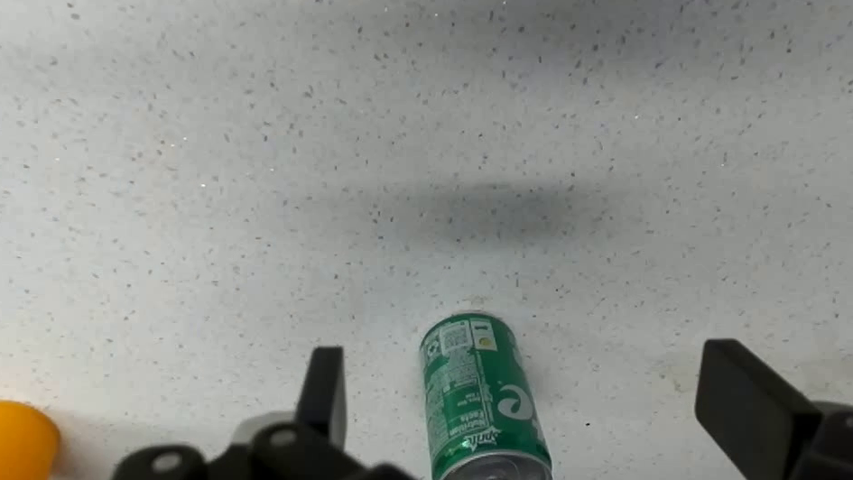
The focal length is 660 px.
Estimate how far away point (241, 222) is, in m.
0.333
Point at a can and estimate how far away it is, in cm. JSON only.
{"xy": [481, 392], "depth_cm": 31.7}
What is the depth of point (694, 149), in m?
0.321
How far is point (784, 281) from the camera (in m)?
0.370
